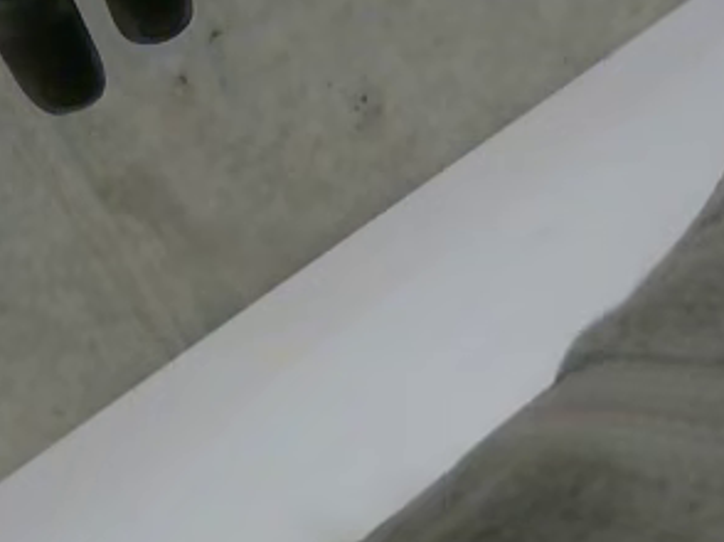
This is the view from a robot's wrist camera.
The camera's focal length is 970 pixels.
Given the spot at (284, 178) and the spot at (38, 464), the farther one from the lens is the spot at (284, 178).
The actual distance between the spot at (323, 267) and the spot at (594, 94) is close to 25.5 cm.
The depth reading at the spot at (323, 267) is 67.7 cm.
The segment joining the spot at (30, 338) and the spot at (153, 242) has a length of 9.9 cm.
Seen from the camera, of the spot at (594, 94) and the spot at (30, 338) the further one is the spot at (594, 94).
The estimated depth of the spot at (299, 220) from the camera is 70.4 cm.
